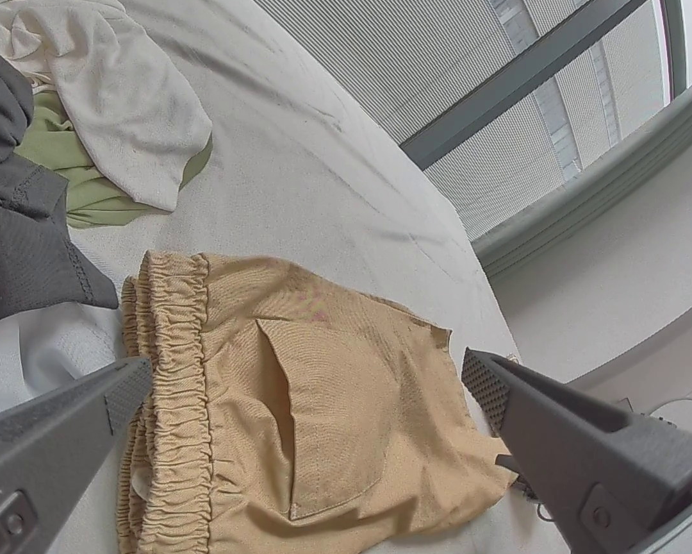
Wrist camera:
The camera sees pixel <586, 325> at a depth of 1.727 m.
The depth of pixel <432, 171> is 1.495 m.
From pixel <586, 325> to pixel <294, 87> it is 1.986 m.
The range from the camera to pixel <160, 88> is 0.210 m.
The photo places pixel <321, 115> at a depth of 0.606 m.
The segment joining pixel <160, 88> and pixel <218, 429> has a length of 0.246 m.
Between pixel <294, 87> and pixel <310, 2>, the greater distance from the camera belongs to pixel <310, 2>.
Judging by eye, pixel <218, 429> is 0.145 m from the camera.
